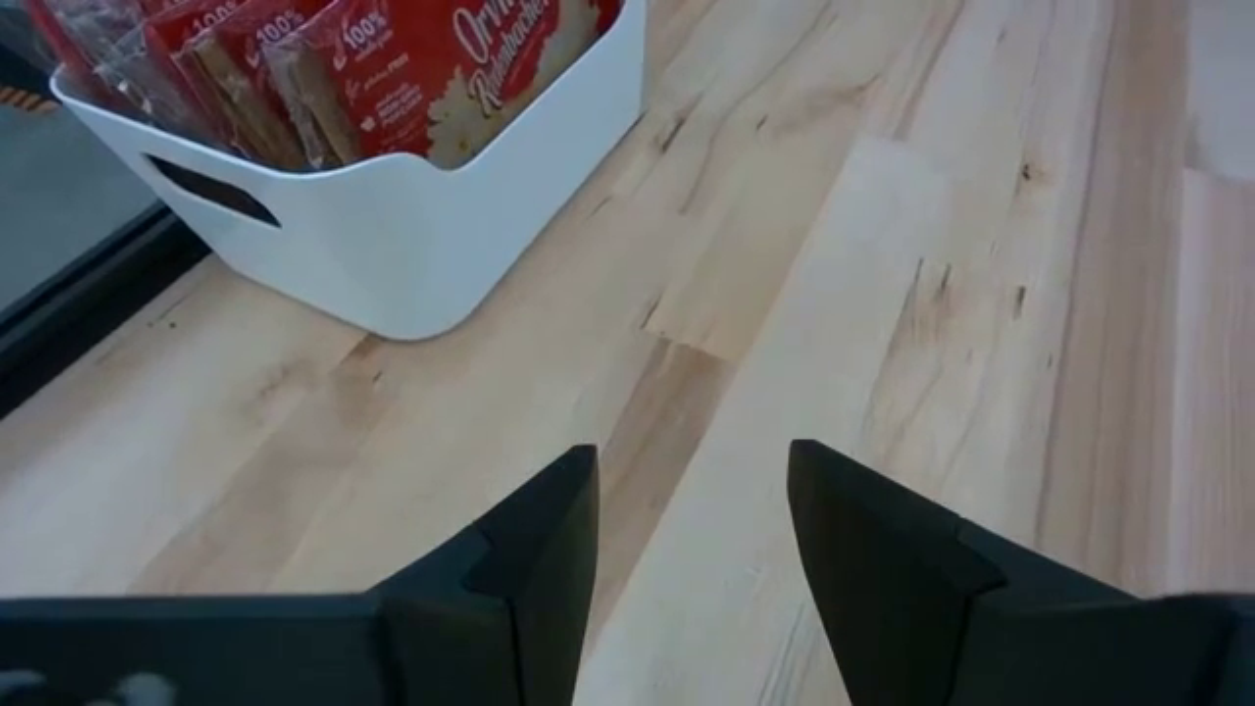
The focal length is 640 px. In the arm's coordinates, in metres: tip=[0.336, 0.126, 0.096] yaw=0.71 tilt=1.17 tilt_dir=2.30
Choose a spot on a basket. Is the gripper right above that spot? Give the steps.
Basket: pixel (453, 236)
Going straight down, the gripper lands at: (688, 644)
Offset right in the image: about -0.069 m
Offset up in the image: about 0.111 m
Image right, in the arm's axes = (cos(yaw), sin(yaw)) = (cos(0.71), sin(0.71)) = (0.758, 0.652)
Image up, in the arm's axes = (-sin(yaw), cos(yaw)) = (-0.652, 0.758)
Move = offset right * image right + offset up * image up = -0.069 * (0.758, 0.652) + 0.111 * (-0.652, 0.758) = (-0.125, 0.039) m
Target = tip + move = (0.336, 0.126) + (-0.125, 0.039) = (0.211, 0.165) m
Length of the move = sqrt((-0.125)^2 + 0.039^2) = 0.131 m
Lined up (within 0.02 m)? 0.131 >= 0.02, so no
